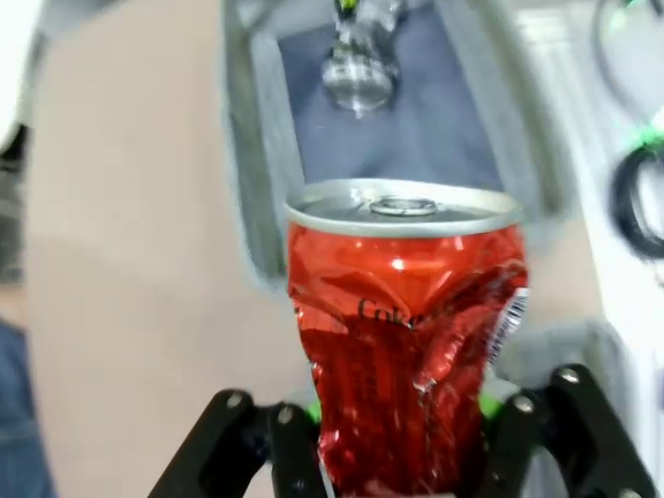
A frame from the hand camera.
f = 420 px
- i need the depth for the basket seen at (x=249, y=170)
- Depth: 30.9 cm.
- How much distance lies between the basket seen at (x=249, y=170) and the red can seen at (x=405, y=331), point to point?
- Roughly 24.9 cm.
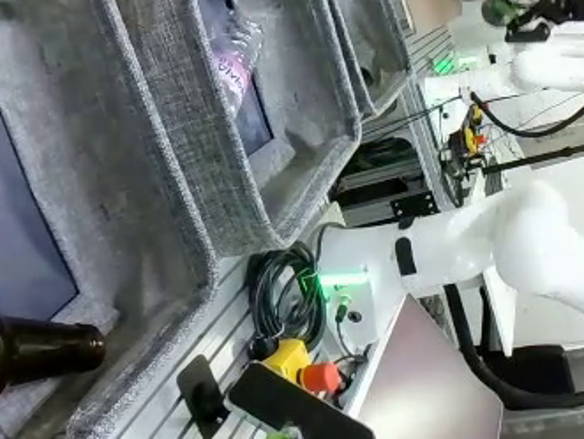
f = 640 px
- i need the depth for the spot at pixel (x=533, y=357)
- Depth: 233.9 cm.
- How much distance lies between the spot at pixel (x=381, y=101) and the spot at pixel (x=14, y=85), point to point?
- Roughly 51.7 cm.
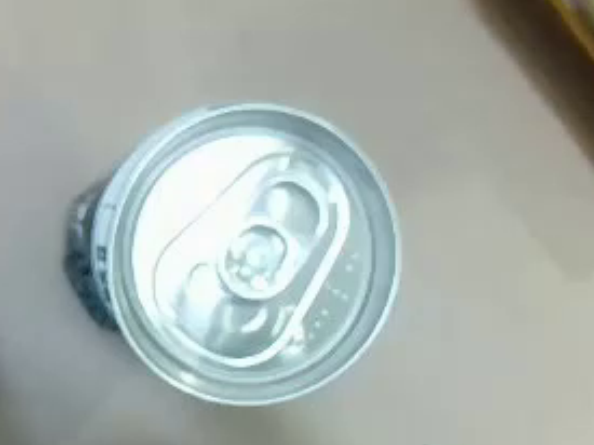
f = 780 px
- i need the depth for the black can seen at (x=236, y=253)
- Depth: 13.5 cm.
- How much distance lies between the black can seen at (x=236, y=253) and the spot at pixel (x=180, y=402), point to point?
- Roughly 12.8 cm.
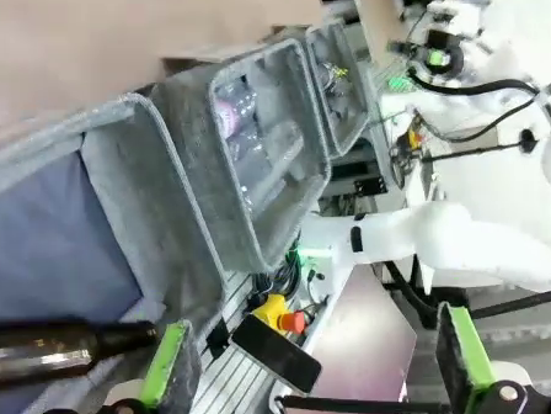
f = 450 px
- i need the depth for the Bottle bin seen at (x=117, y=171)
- Depth: 40.6 cm.
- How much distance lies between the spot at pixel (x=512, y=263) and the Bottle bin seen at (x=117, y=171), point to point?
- Roughly 75.6 cm.
